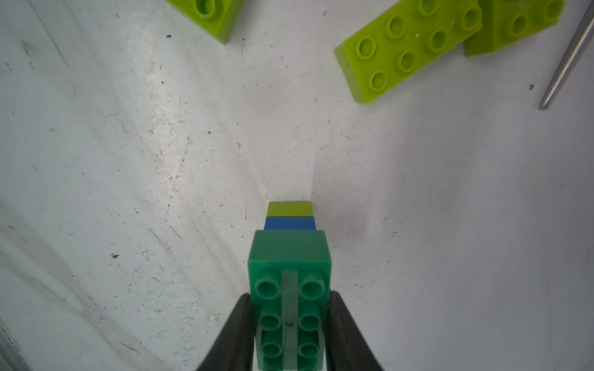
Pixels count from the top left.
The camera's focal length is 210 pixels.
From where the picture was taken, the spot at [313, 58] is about 11.9 centimeters away.
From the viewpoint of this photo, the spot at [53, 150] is 12.4 centimeters away.
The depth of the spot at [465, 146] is 14.7 centimeters.
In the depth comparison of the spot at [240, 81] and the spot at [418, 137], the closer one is the spot at [240, 81].
